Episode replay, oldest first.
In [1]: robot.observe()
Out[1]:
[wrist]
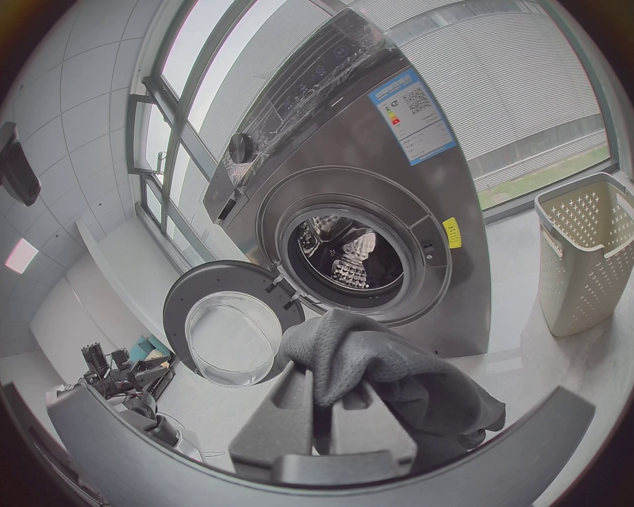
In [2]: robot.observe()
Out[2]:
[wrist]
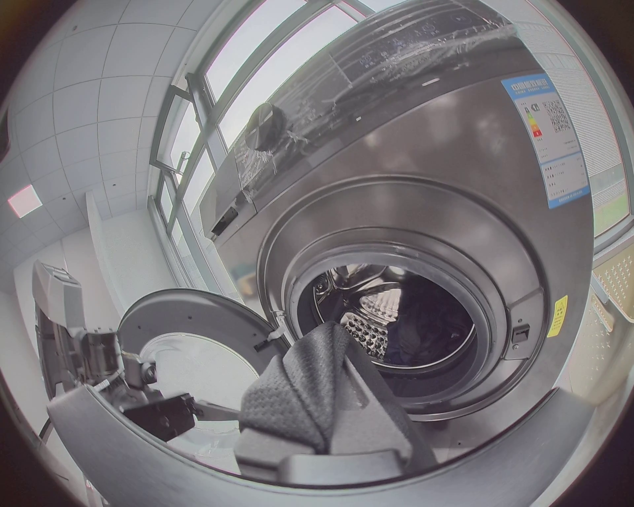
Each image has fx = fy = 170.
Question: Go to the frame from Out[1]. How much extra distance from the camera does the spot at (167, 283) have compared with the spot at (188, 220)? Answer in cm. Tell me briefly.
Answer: by 52.1 cm

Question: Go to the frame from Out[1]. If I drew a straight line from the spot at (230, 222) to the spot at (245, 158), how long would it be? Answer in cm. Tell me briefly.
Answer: The distance is about 22.2 cm.

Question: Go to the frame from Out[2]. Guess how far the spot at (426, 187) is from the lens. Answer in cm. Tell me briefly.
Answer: Close to 12.5 cm.

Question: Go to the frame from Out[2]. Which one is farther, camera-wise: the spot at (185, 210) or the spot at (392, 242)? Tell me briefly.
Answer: That would be the spot at (185, 210).

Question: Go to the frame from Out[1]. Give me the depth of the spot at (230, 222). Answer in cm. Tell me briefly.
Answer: It's about 45.9 cm away.

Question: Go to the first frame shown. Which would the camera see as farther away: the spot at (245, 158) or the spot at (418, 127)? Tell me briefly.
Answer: The farther one is the spot at (245, 158).

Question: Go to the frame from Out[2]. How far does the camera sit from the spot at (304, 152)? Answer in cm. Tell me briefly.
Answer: About 16.4 cm.

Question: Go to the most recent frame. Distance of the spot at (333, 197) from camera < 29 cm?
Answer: Yes

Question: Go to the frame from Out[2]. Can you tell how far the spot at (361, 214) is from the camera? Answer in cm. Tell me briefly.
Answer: The camera is 17.1 cm from the spot at (361, 214).

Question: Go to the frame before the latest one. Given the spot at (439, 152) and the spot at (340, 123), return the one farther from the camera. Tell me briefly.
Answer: My answer is the spot at (340, 123).

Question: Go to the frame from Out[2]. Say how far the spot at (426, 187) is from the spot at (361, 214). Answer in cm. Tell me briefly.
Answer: It's about 6.8 cm.

